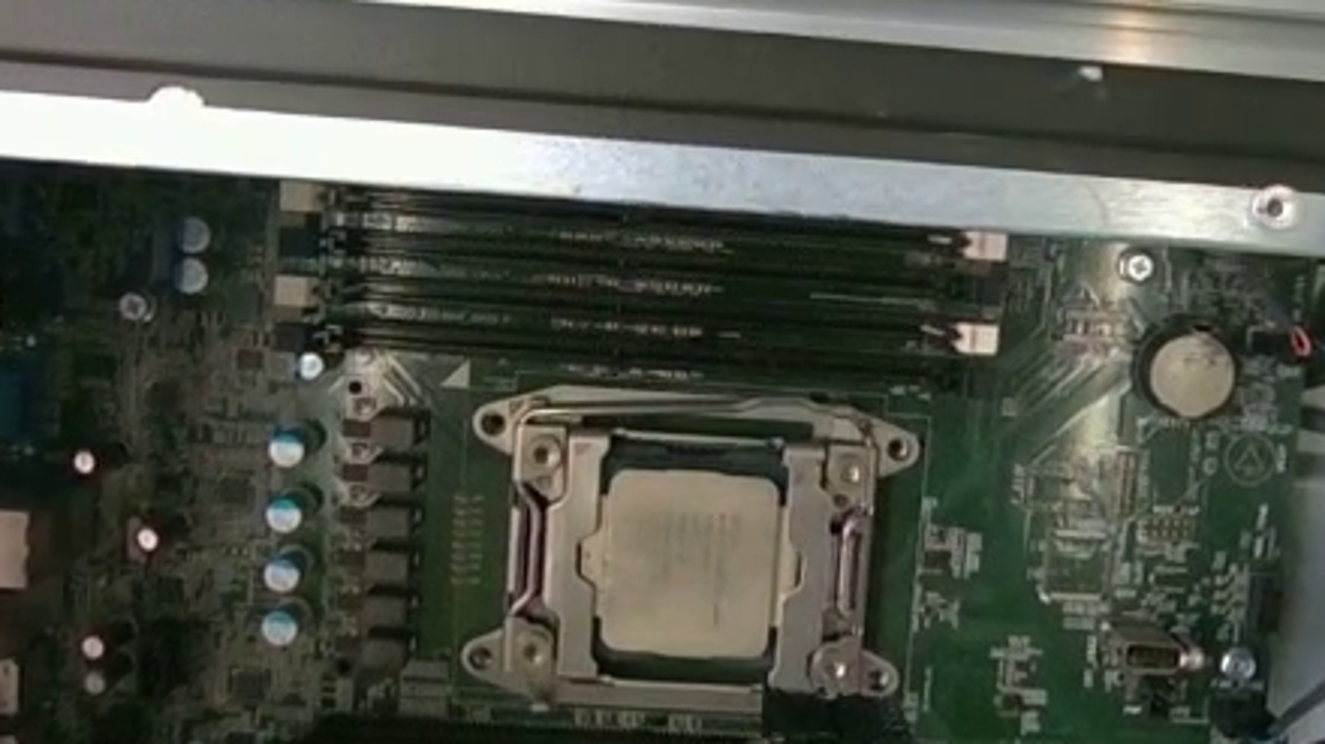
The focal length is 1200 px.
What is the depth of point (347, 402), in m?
0.277
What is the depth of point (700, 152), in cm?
12.5
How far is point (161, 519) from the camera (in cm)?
27.3
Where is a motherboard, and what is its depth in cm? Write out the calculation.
Location: (456, 516)
Opposite edges: (21, 576), (1265, 661)
Size in the image = √((1265 - 21)² + (661 - 576)²) = 1247 px
Actual size ≈ 28.6 cm
Distance = focal length · actual size / size in the image = 1200 · 28.6 / 1247 = 27.5 cm
